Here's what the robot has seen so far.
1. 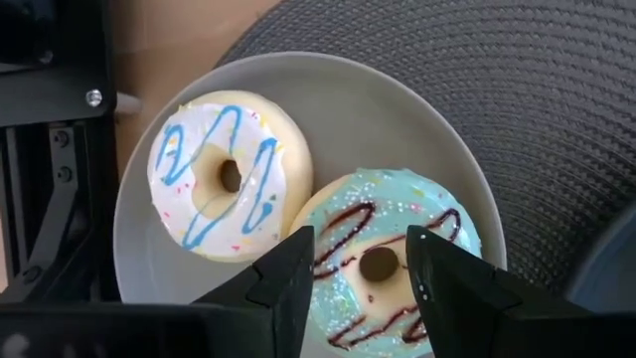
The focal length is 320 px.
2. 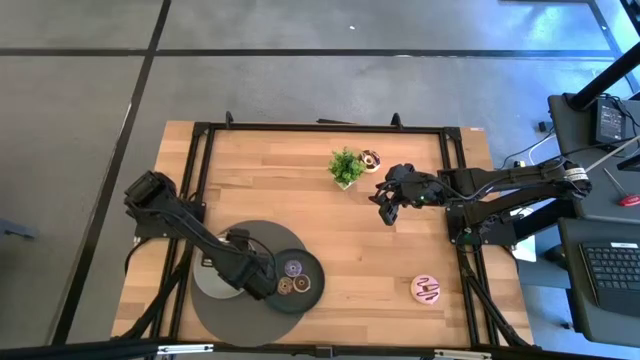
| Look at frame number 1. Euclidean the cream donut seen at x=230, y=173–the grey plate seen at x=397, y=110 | 0.090m |
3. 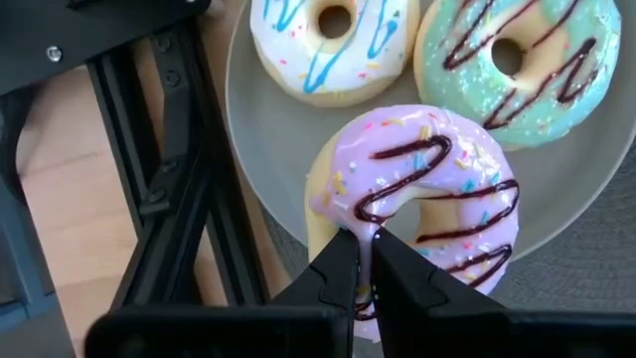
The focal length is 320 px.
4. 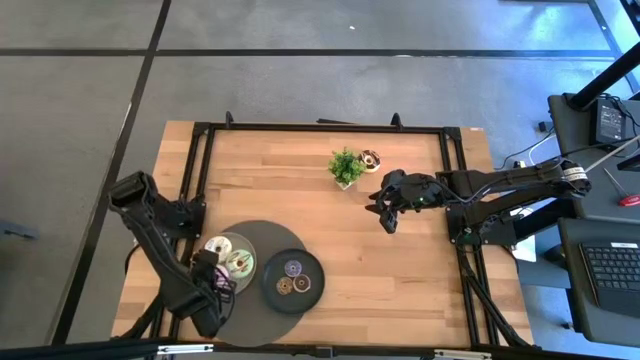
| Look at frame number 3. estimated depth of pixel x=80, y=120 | 0.226m |
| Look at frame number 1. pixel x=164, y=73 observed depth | 0.190m |
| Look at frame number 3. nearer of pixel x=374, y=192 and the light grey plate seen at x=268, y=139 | Pixel x=374, y=192 |
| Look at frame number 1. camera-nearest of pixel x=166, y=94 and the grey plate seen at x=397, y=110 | The grey plate seen at x=397, y=110 |
